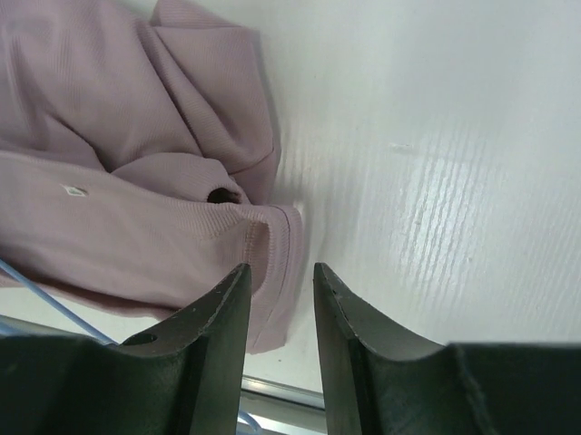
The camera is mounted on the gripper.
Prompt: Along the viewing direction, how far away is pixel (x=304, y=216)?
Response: 8.8 in

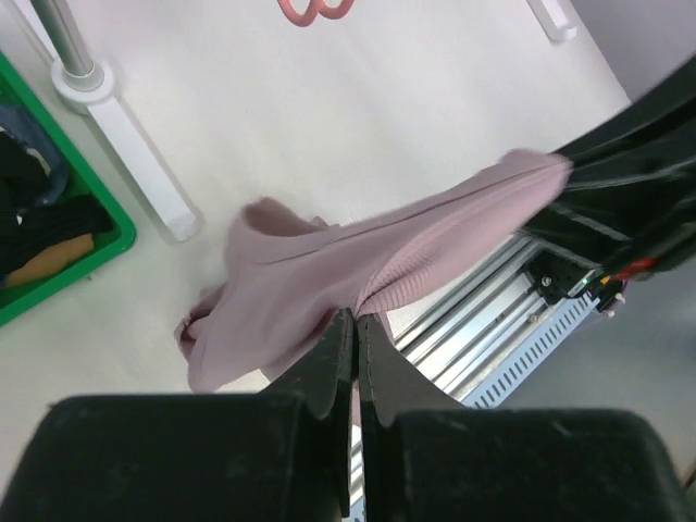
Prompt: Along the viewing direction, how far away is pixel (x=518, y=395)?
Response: 21.7 in

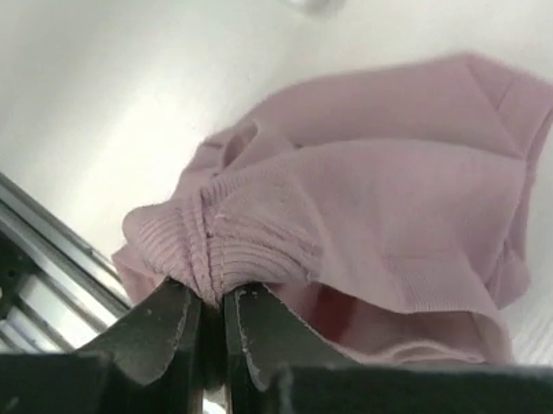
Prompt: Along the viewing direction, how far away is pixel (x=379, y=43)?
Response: 13.7 in

